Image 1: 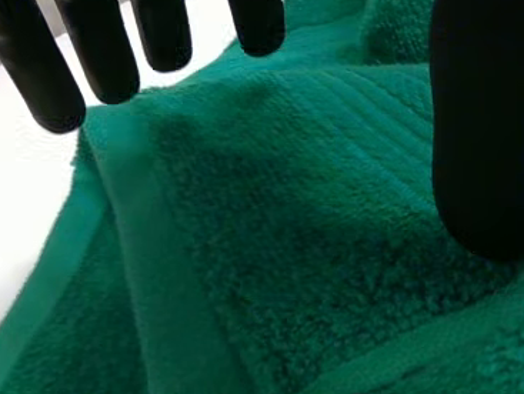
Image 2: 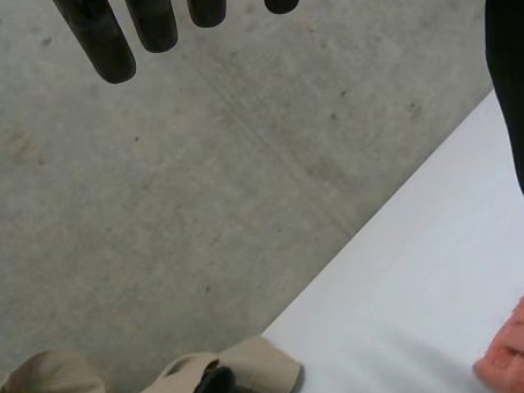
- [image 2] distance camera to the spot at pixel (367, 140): 69.0 cm
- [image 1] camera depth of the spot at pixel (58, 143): 33.1 cm
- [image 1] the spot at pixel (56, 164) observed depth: 30.3 cm
